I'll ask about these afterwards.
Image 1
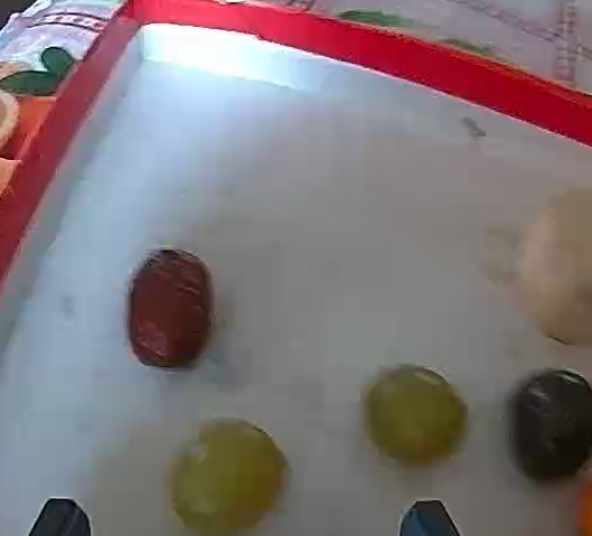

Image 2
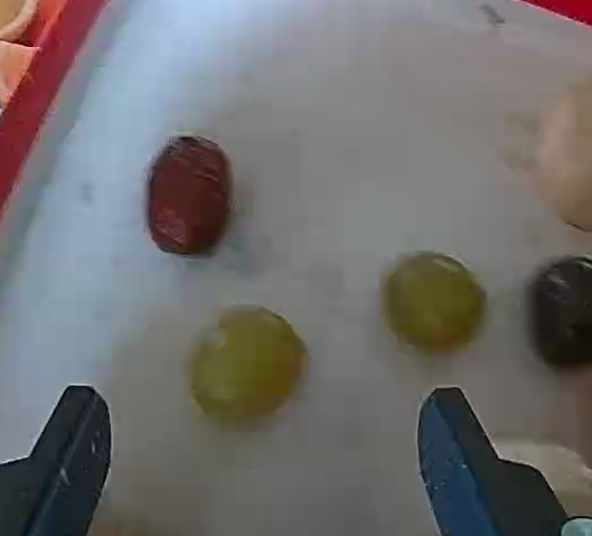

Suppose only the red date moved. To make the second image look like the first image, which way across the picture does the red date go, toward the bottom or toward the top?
toward the bottom

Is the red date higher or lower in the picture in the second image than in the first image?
higher

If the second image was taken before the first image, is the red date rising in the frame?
no

